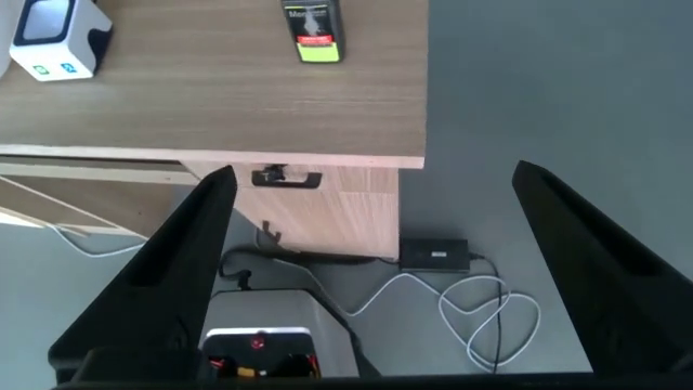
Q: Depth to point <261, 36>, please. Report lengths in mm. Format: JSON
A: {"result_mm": 523}
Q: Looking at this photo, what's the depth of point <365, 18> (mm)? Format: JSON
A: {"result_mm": 511}
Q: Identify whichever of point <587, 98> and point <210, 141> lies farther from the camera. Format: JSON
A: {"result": "point <587, 98>"}
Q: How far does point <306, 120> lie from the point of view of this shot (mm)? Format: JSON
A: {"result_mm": 455}
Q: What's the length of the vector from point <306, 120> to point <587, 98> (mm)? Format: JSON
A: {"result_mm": 1221}
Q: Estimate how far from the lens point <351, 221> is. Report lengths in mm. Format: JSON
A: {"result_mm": 731}
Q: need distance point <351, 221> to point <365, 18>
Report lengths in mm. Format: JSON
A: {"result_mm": 381}
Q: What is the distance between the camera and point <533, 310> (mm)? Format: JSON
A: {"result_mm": 998}
